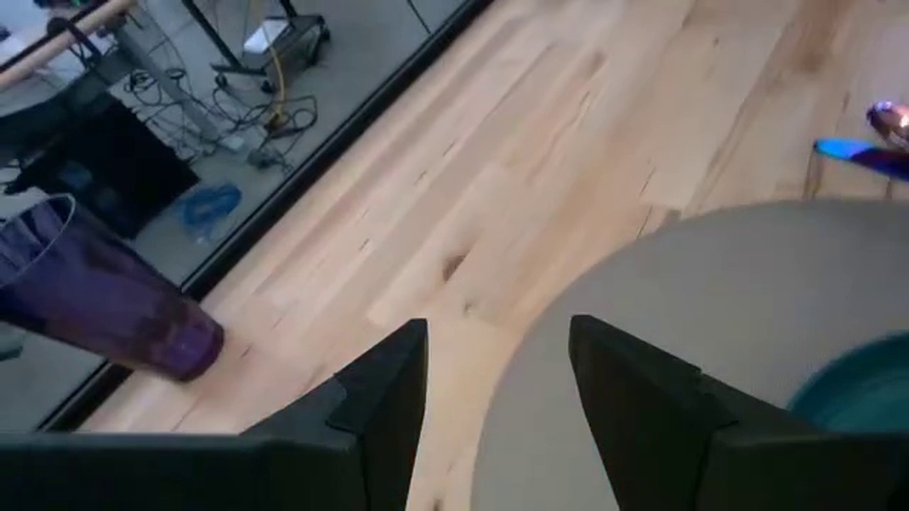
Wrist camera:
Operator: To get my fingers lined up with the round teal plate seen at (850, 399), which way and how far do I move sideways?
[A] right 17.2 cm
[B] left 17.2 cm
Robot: A
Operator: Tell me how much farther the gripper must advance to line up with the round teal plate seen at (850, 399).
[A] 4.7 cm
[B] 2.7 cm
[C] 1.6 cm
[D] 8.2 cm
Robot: D
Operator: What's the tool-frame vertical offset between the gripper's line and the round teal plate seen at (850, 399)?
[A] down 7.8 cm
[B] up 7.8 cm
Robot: A
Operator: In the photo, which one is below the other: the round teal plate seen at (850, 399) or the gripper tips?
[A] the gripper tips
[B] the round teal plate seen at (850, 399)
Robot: B
